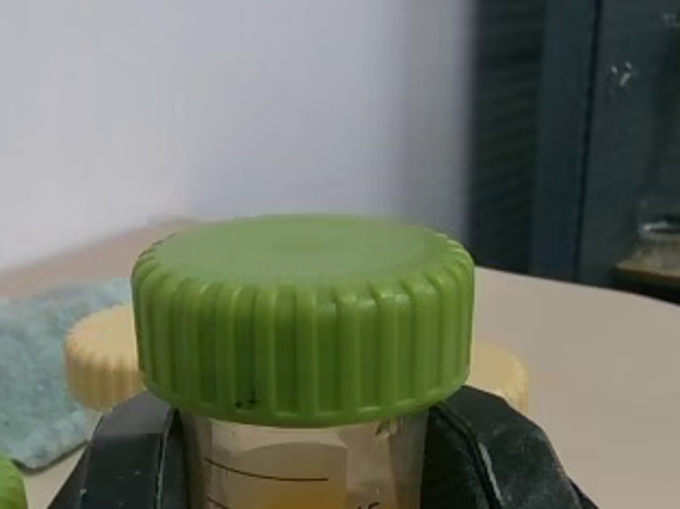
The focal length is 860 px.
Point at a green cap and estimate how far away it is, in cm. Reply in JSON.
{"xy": [271, 319], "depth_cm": 6.9}
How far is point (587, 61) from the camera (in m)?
0.964
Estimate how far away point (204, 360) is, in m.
0.073
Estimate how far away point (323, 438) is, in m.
0.077
